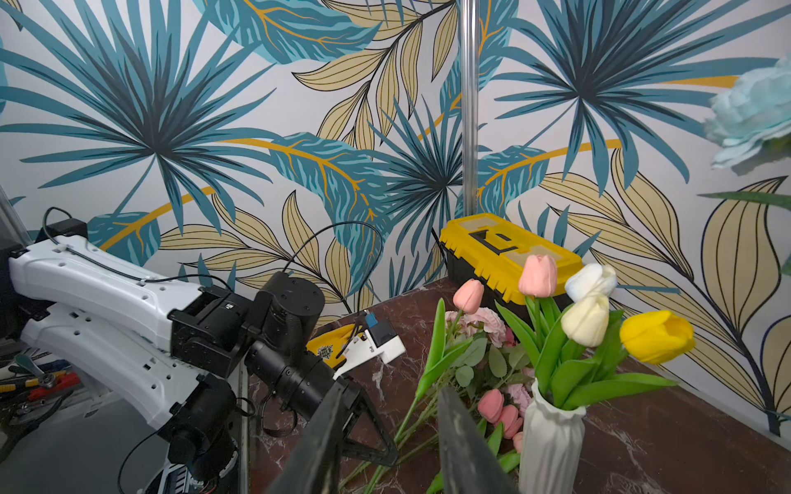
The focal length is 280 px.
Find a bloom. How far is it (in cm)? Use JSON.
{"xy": [583, 321], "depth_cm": 23.5}
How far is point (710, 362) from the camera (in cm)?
47.8
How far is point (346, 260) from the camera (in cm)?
80.1
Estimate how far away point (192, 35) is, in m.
0.518
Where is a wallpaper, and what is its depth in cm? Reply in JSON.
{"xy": [597, 151], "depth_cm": 55.8}
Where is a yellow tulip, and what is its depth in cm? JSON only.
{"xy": [657, 335], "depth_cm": 20.4}
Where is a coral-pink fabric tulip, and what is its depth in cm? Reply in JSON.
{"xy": [539, 273], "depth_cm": 28.0}
